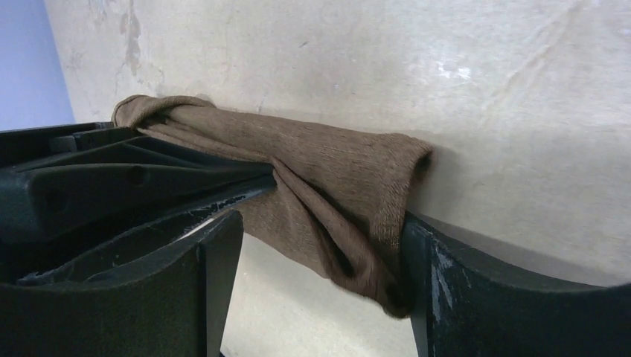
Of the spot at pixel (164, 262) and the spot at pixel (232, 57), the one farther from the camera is the spot at pixel (232, 57).
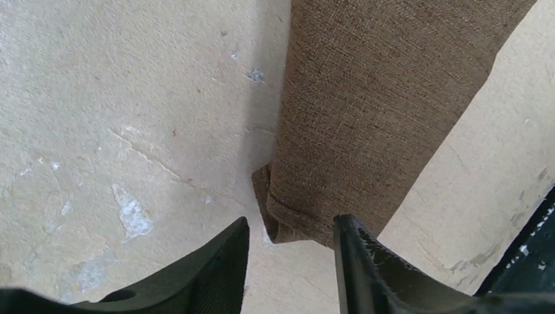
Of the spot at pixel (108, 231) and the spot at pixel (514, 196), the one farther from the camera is the spot at pixel (514, 196).
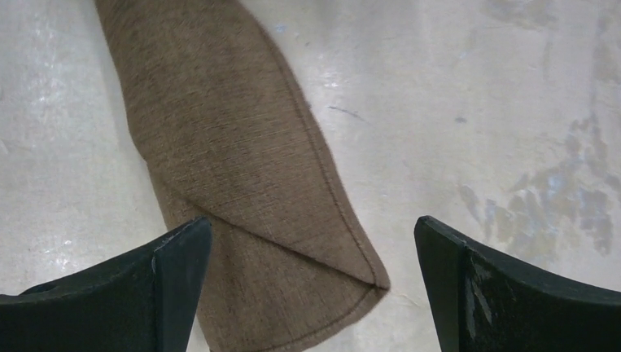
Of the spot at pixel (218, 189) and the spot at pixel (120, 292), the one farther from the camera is the spot at pixel (218, 189).
